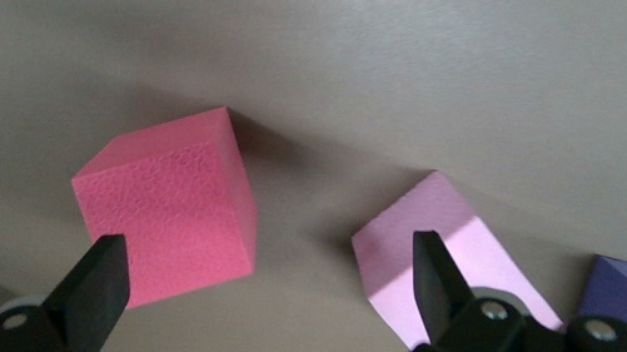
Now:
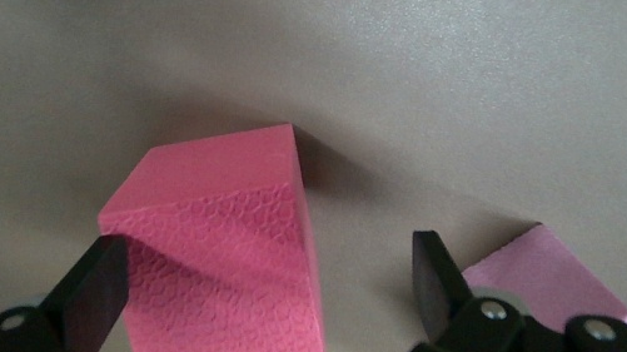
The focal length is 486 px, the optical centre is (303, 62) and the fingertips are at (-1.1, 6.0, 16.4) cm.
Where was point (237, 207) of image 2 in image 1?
[174, 163]
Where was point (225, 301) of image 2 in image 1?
[171, 235]
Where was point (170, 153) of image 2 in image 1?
[131, 136]
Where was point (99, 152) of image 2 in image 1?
[76, 143]
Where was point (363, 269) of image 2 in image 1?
[296, 220]
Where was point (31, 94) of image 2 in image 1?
[18, 101]
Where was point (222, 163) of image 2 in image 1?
[169, 138]
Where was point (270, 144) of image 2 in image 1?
[207, 121]
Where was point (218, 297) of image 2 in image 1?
[166, 233]
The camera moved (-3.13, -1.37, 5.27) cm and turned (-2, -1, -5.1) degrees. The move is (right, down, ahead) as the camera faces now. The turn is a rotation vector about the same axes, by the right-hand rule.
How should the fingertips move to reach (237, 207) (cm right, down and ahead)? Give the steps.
In image 1: (174, 163)
Lens distortion: small
Without the rotation = (174, 163) rotated by (2, 1, 5.1) degrees = (176, 134)
Disparity in y = 134 - 207 = -73 px
Pixels from centre = 134 - 62 = 72 px
Depth = (focal length * move down - pixels from centre * move ahead) / disparity = (486 * (-1.37) - 72 * 5.27) / (-73) = (-665.82 - 379.44) / (-73) = -1045.26 / (-73) = 14.3 cm
Right of the camera = (x - centre x) * depth / focal length = (237 - 303) * 14.3 / 486 = -1.9 cm
Down from the camera = (y - centre y) * depth / focal length = (207 - 62) * 14.3 / 486 = 4.3 cm
Offset = (right, down, depth) - fingertips = (-1.9, 4.3, 14.3) - (-1.1, 6.0, 16.4) = (-0.8, -1.7, -2.1) cm
Would the fingertips close on that exact spot? no
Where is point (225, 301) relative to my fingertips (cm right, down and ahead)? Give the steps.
In image 1: (171, 235)
Lens distortion: small
Without the rotation = (171, 235) rotated by (2, 1, 5.1) degrees = (168, 204)
Disparity in y = 204 - 301 = -97 px
Pixels from centre = 204 - 62 = 142 px
Depth = (focal length * move down - pixels from centre * move ahead) / disparity = (486 * (-1.37) - 142 * 5.27) / (-97) = (-665.82 - 748.34) / (-97) = -1414.16 / (-97) = 14.6 cm
Right of the camera = (x - centre x) * depth / focal length = (225 - 303) * 14.6 / 486 = -2.3 cm
Down from the camera = (y - centre y) * depth / focal length = (301 - 62) * 14.6 / 486 = 7.2 cm
Offset = (right, down, depth) - fingertips = (-2.3, 7.2, 14.6) - (-1.1, 6.0, 16.4) = (-1.2, 1.2, -1.8) cm
Would the fingertips close on that exact spot? yes
